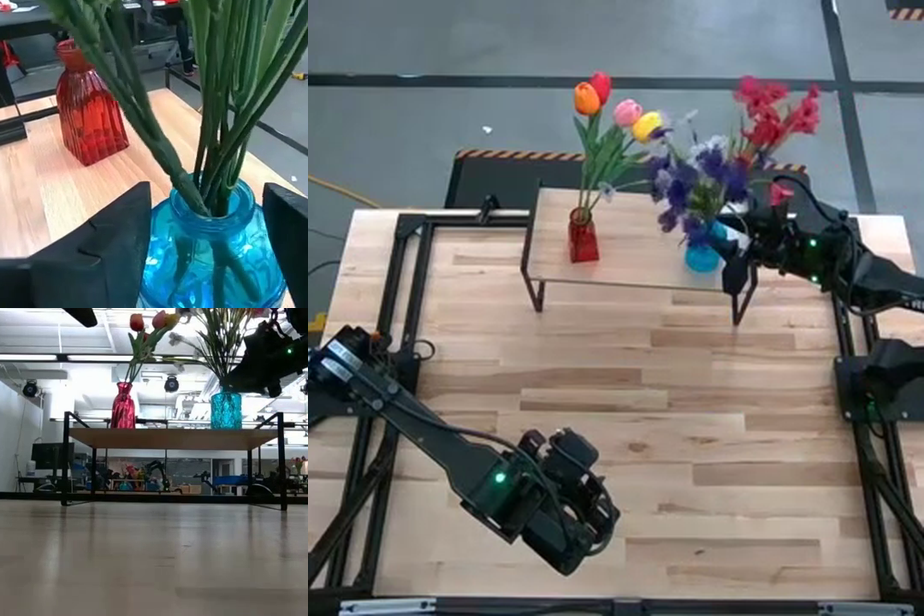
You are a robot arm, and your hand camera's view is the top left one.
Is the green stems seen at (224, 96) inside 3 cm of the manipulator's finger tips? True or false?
false

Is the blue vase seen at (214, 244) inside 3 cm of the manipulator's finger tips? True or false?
true

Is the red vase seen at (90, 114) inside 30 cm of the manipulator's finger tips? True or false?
true

